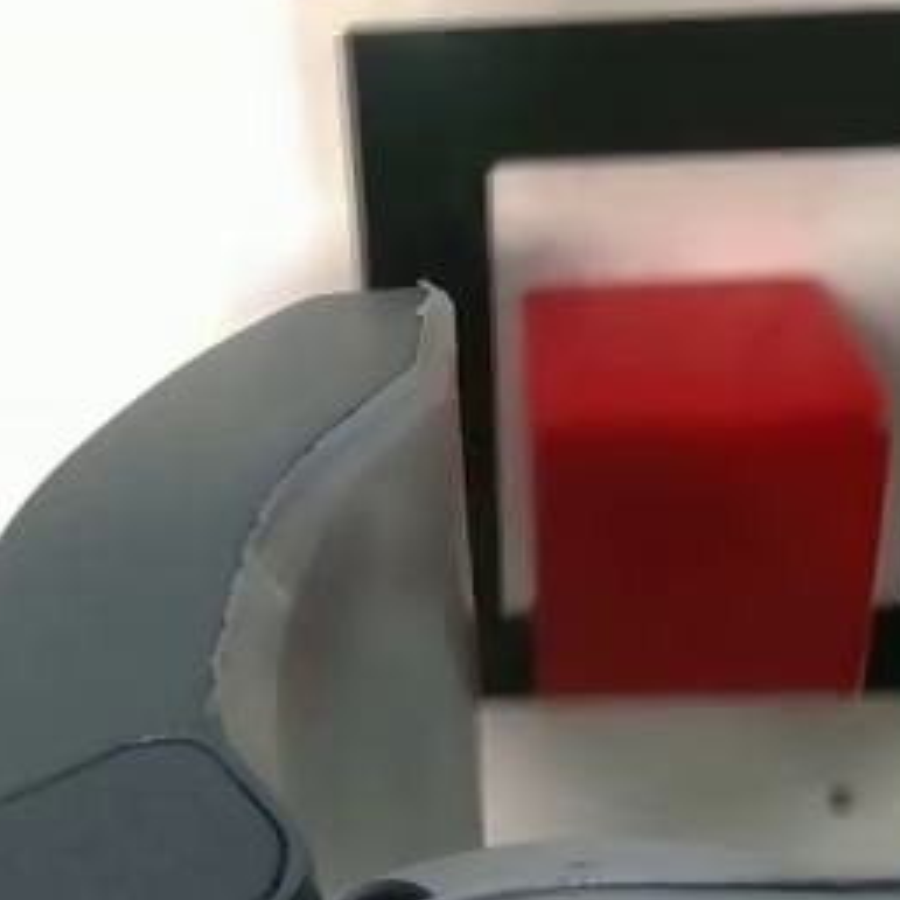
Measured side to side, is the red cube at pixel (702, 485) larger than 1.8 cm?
Yes.
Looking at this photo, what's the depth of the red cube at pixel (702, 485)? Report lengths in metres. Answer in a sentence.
Relative to the camera, the red cube at pixel (702, 485) sits at a depth of 0.157 m.
